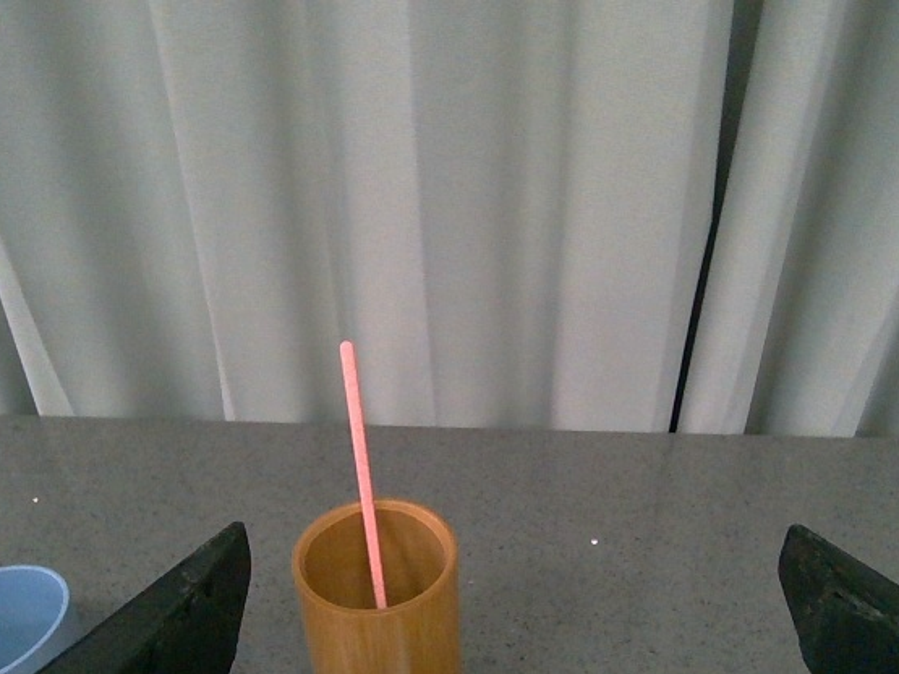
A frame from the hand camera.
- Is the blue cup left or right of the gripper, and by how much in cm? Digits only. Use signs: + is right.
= -25.5
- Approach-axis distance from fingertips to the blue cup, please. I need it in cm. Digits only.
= 16.7
